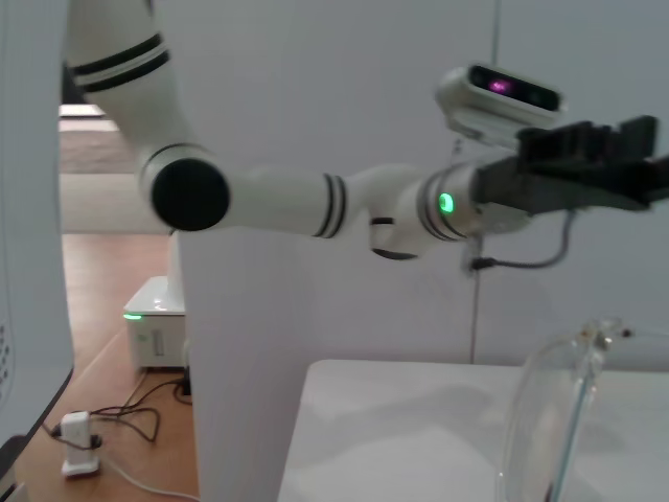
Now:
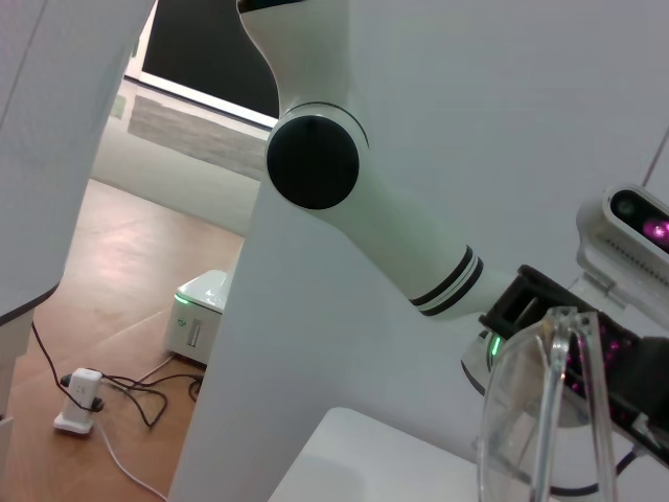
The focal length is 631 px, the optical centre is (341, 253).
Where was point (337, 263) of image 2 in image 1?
[270, 243]
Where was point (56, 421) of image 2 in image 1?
[64, 470]
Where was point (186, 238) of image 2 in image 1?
[111, 256]
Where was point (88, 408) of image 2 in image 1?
[89, 447]
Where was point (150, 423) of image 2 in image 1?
[150, 438]
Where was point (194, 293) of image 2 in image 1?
[142, 306]
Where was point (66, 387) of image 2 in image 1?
[61, 436]
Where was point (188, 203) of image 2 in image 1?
[98, 221]
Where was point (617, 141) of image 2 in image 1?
[463, 60]
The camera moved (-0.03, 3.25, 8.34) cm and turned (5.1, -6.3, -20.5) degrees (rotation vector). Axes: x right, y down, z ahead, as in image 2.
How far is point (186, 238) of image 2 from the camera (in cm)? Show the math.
Match in image 1: (111, 256)
Lens distortion: small
Without the rotation = (111, 256) rotated by (-5.1, 6.3, 20.5) degrees = (189, 244)
Parallax in y = 244 - 238 = 6 px, too small to triangulate
Depth ≈ 314.1 cm
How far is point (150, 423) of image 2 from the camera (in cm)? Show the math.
Match in image 1: (150, 438)
Lens distortion: small
Without the rotation = (150, 438) rotated by (-5.1, 6.3, 20.5) degrees = (157, 426)
Parallax in x = 157 - 150 = 7 px, too small to triangulate
Depth ≈ 168.9 cm
